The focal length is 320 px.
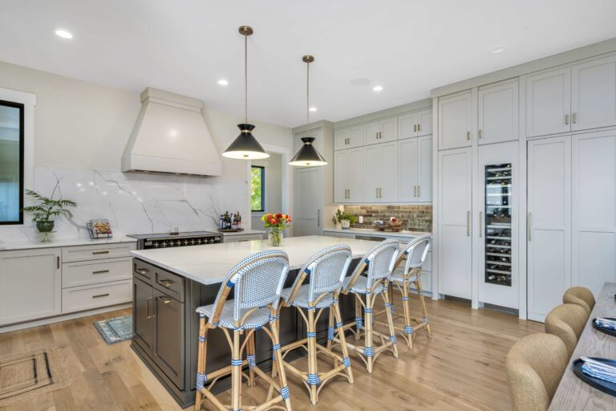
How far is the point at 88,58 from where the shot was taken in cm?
340

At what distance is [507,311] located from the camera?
387 centimetres

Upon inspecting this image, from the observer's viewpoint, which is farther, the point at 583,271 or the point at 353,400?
the point at 583,271

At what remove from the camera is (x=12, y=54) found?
3.36 metres

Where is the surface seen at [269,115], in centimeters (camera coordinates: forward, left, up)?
(559, 67, 155)

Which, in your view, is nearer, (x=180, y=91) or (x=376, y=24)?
(x=376, y=24)

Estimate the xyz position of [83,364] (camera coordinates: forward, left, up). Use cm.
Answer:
(260, 181, -128)

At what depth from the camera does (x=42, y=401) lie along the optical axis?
2.12 metres

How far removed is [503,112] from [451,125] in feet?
2.04

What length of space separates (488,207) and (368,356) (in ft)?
8.26

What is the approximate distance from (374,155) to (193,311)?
160 inches

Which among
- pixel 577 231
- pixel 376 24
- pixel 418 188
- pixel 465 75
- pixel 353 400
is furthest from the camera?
pixel 418 188

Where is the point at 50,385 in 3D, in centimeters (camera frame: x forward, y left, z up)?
(231, 185, -129)

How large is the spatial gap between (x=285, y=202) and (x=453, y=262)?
10.7ft

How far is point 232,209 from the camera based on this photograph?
5434mm

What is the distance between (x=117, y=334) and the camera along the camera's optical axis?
318 cm

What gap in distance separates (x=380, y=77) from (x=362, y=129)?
1658mm

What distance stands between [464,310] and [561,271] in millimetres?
1108

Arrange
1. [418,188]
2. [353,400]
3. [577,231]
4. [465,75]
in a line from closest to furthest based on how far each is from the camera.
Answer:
[353,400]
[577,231]
[465,75]
[418,188]

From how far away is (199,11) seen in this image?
2.59 meters

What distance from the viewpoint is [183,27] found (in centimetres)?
282

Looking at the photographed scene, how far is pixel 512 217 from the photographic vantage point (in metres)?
3.72
